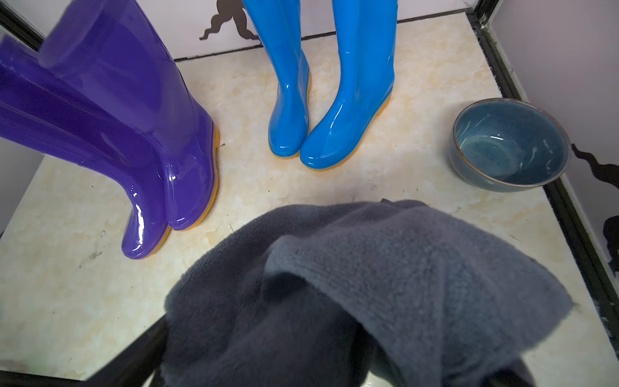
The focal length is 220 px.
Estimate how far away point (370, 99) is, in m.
0.399
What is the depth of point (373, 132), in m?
0.436
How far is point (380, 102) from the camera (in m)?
0.422
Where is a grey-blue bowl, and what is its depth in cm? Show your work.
Position in the image: (509, 147)
Edge pixels: (504, 192), (517, 100)
Span in pixels = √((517 - 504)² + (192 - 100)²) = 93 px
Actual span ≈ 14.2 cm
Distance = focal length × actual span / span in pixels = 220 × 14.2 / 93 = 33.6 cm
